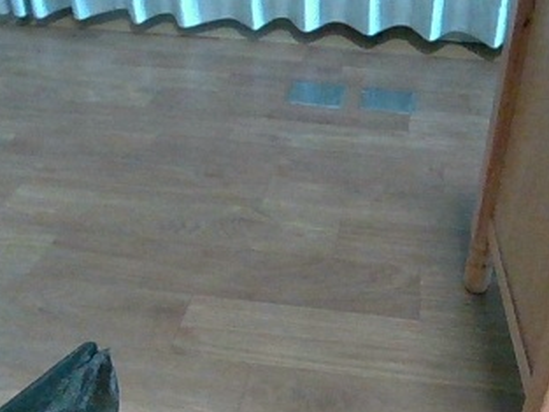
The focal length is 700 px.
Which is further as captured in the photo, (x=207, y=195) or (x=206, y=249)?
(x=207, y=195)

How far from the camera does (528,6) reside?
0.73m

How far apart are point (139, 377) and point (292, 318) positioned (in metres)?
0.21

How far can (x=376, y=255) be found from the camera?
1053 millimetres

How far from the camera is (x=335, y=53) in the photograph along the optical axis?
1873 mm

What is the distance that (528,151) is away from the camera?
70.2 cm

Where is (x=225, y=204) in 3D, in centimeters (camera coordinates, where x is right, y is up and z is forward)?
(-8.1, 0.2, 118.6)

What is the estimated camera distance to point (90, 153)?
1359 millimetres

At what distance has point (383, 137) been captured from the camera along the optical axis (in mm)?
1415

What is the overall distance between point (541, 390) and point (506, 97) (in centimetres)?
37.2

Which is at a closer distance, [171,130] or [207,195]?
[207,195]

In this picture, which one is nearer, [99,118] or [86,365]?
[86,365]

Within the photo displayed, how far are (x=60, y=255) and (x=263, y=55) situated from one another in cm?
95.6

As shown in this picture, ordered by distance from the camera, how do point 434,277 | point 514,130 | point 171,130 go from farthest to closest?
1. point 171,130
2. point 434,277
3. point 514,130

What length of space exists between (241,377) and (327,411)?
0.12 m

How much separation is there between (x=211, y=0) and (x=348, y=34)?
39.8 cm

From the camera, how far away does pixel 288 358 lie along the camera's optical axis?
0.86m

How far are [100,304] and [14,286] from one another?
0.14 meters

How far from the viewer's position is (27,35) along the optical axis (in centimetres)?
197.8

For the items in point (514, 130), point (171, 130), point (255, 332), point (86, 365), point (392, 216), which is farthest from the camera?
point (171, 130)

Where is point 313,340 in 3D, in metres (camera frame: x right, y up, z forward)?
(0.050, -0.173, 0.890)

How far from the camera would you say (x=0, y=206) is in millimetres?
1191

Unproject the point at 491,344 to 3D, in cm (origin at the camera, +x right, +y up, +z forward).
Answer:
(28.0, -17.8, 87.6)
